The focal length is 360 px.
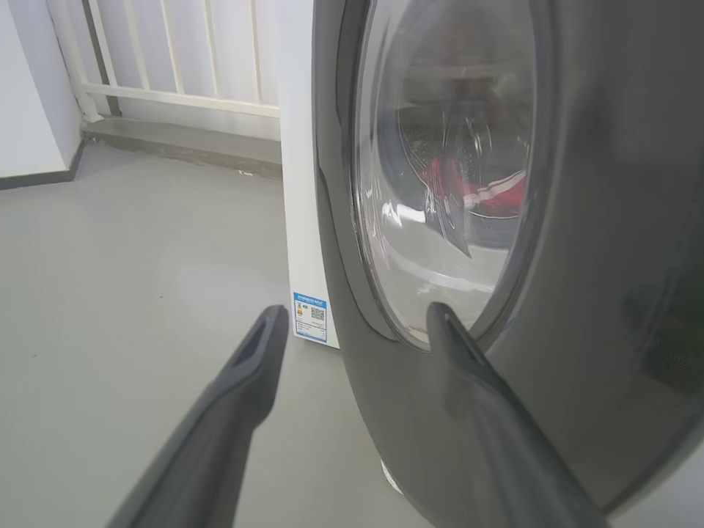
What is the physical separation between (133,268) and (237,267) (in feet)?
0.775

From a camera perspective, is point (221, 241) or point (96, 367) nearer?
point (96, 367)

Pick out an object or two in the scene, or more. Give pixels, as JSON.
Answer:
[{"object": "clothes", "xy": [474, 191]}]

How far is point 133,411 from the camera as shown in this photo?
1.807 feet

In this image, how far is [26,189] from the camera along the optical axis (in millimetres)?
1083

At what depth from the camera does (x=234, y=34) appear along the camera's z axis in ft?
3.731

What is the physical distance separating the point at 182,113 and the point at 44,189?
1.706 ft

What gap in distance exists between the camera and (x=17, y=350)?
24.42 inches

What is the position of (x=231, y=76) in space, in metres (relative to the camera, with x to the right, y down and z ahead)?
(-0.401, -0.625, 1.206)

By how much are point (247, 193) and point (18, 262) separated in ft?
2.019

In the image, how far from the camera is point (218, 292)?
2.600ft

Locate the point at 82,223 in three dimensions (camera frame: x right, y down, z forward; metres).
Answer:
(-0.723, -0.110, 0.951)

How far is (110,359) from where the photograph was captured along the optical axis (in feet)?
2.048

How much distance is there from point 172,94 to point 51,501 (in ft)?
4.110

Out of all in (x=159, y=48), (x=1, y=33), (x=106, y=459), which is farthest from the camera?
(x=159, y=48)

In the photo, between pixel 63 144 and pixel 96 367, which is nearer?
pixel 96 367

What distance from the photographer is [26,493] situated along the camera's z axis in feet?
1.448

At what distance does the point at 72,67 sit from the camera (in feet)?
3.996
